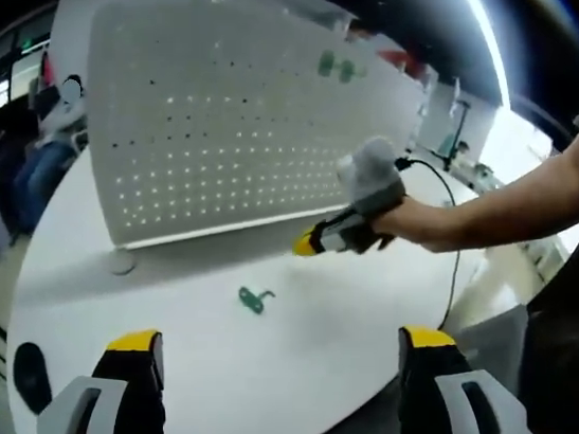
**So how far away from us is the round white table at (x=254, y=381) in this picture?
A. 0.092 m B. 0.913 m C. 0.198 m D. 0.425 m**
C

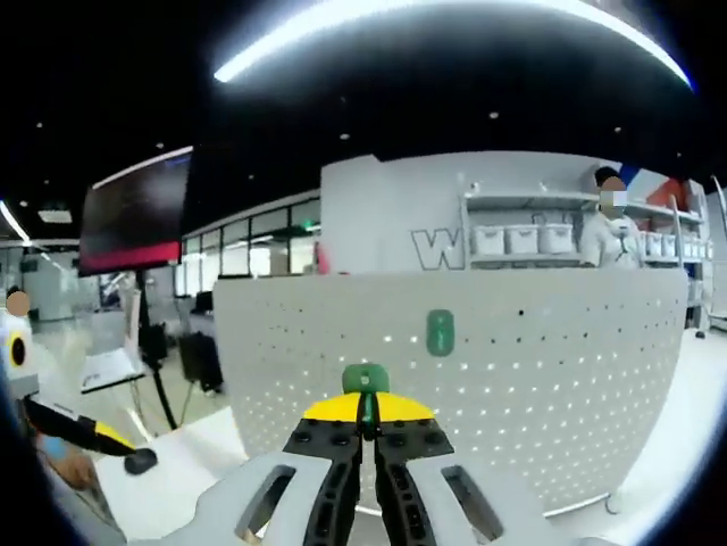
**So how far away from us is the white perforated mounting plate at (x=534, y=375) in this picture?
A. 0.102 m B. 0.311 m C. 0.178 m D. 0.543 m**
C

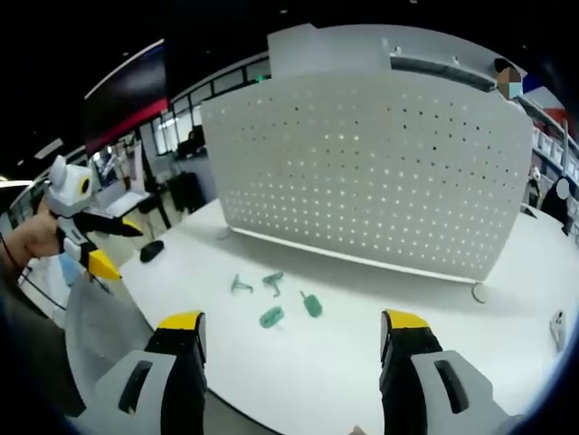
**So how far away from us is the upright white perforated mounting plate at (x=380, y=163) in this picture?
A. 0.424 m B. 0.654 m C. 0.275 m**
C

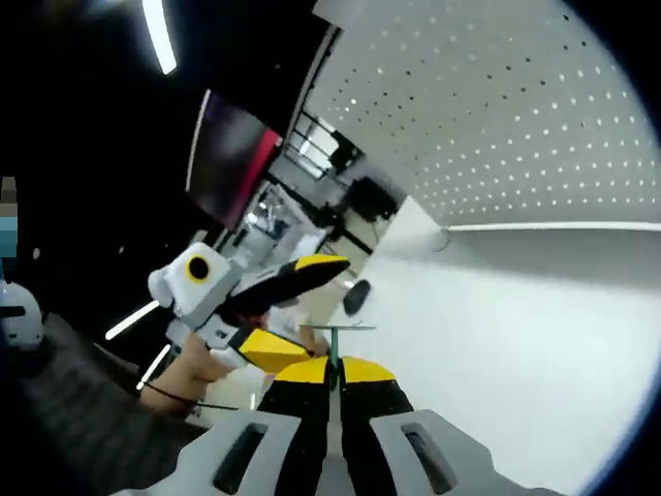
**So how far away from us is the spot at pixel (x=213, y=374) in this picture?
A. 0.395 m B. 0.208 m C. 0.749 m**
B

